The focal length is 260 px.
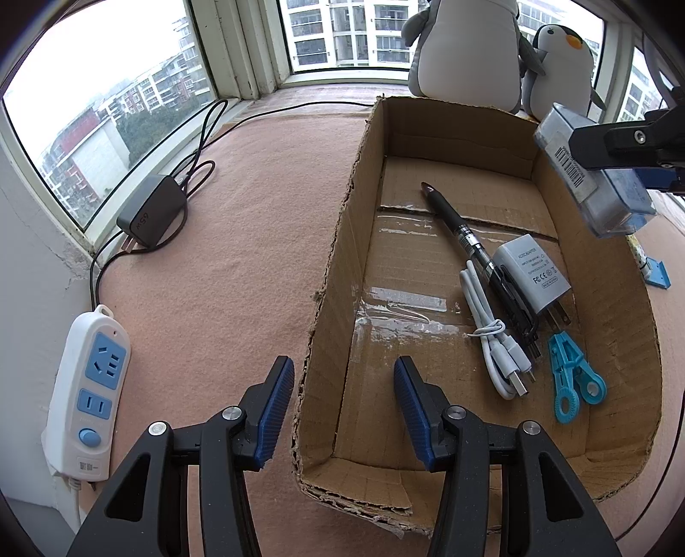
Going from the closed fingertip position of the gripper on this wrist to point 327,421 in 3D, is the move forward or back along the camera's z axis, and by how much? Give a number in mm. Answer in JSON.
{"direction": "back", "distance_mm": 32}

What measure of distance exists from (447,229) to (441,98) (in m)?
0.267

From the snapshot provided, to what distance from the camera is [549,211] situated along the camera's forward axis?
173mm

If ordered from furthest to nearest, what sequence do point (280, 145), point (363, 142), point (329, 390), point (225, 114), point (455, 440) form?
point (225, 114)
point (280, 145)
point (363, 142)
point (329, 390)
point (455, 440)

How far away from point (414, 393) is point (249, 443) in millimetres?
60

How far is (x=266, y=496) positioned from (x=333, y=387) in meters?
0.076

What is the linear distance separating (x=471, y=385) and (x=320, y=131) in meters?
0.303

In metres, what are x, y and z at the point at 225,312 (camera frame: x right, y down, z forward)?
(-0.078, 0.013, 0.161)

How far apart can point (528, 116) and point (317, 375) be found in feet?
1.667

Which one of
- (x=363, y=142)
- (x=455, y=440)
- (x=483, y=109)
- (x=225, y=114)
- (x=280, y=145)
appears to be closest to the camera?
(x=455, y=440)

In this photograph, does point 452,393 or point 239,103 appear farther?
point 239,103

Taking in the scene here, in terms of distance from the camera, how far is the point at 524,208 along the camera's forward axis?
0.178m

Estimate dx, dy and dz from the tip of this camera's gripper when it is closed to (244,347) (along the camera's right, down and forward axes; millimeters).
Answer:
(-59, -2, 17)

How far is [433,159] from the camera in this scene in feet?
0.705

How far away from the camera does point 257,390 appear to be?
9.1 centimetres

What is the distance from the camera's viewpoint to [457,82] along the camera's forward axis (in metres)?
0.251

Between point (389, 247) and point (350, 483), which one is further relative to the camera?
point (389, 247)

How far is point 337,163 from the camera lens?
0.231 metres

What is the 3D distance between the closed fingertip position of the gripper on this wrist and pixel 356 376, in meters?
0.010

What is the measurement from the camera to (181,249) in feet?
0.647

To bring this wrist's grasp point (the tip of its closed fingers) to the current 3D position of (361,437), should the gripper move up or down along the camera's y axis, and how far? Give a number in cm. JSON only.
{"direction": "down", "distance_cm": 3.5}

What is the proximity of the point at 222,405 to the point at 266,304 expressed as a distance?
2.69 inches

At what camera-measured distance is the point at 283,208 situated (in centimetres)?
20.5

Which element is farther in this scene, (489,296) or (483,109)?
(483,109)

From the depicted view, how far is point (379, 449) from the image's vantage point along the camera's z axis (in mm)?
110

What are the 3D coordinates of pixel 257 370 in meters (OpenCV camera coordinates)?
(-0.049, 0.044, 0.140)

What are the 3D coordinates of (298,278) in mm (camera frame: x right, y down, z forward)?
(-29, -9, 168)
